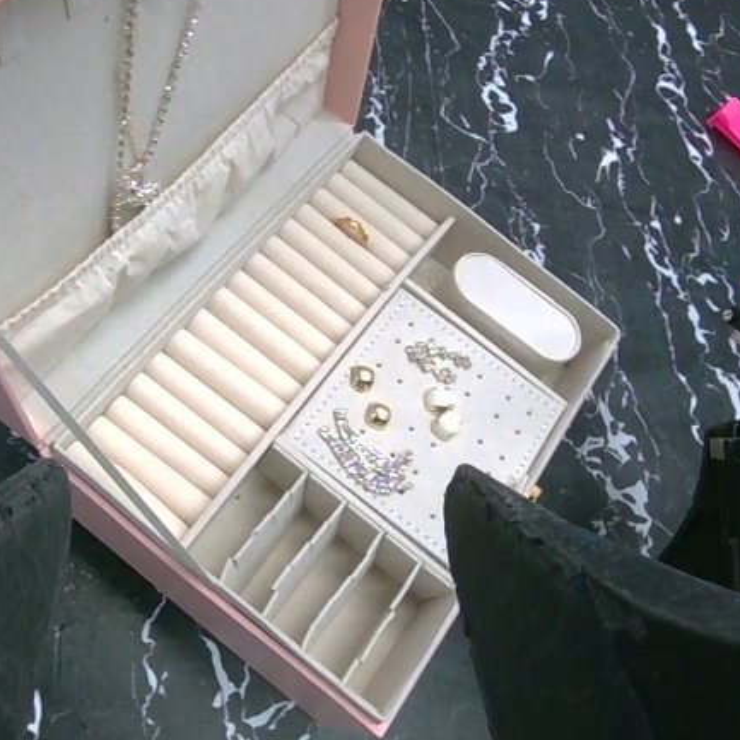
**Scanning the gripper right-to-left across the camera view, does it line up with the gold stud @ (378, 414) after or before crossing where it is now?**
before

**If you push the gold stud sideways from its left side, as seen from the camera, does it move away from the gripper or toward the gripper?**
away from the gripper

